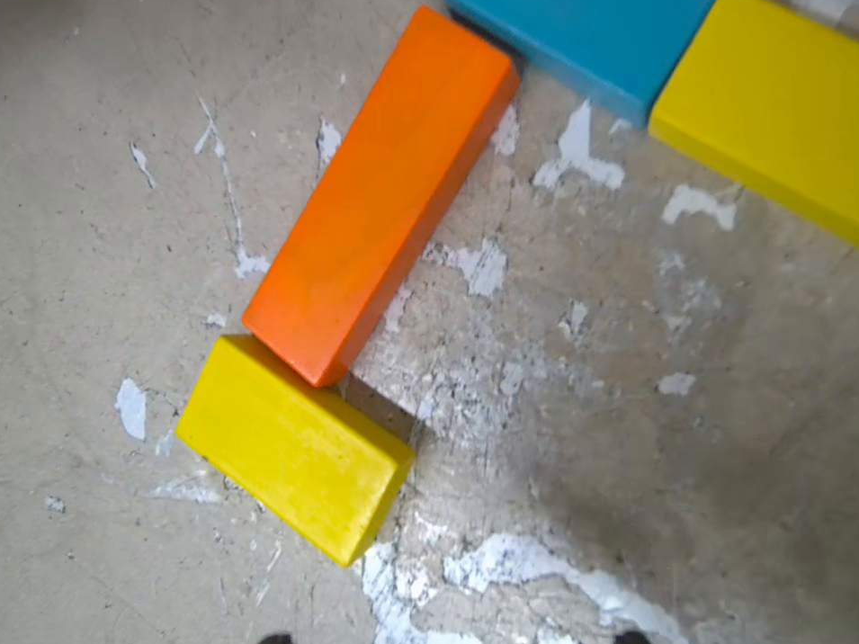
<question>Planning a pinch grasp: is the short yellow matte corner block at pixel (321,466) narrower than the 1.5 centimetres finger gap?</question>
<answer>Nope</answer>
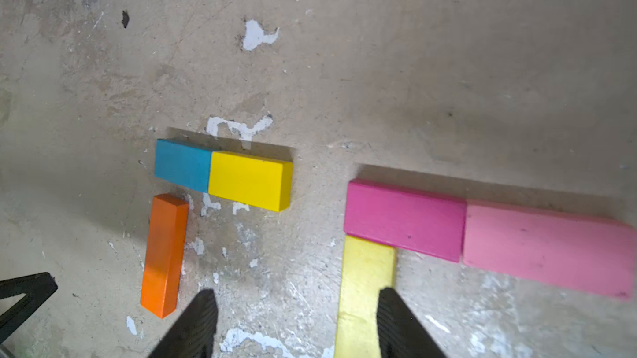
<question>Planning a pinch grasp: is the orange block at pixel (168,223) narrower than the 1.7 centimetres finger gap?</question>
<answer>Nope</answer>
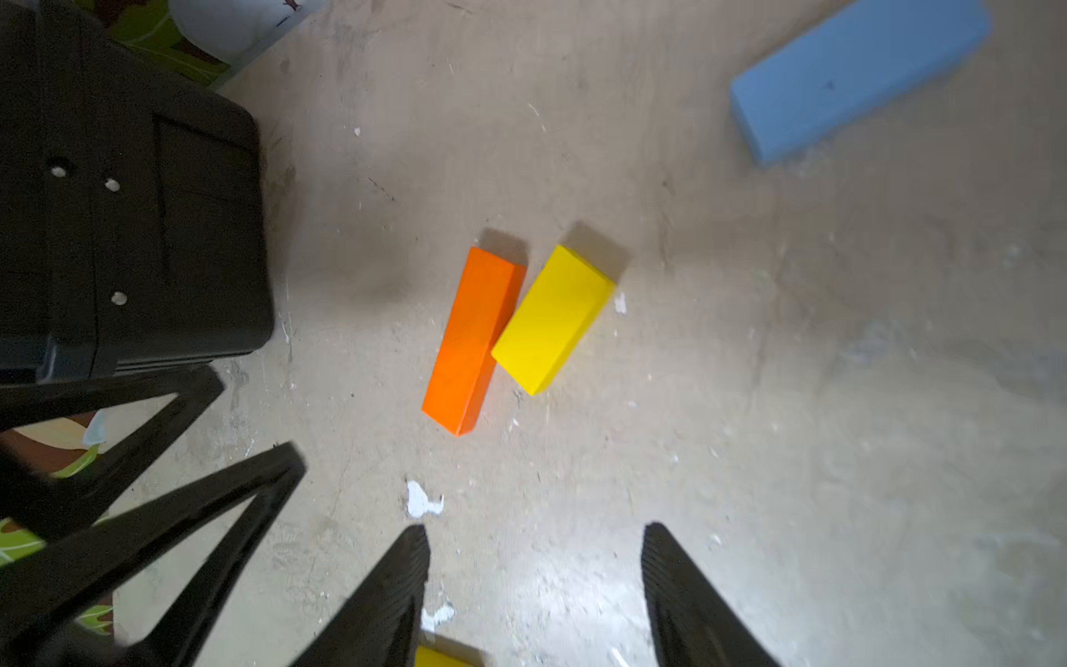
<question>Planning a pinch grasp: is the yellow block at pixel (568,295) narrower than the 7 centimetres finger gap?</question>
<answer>Yep</answer>
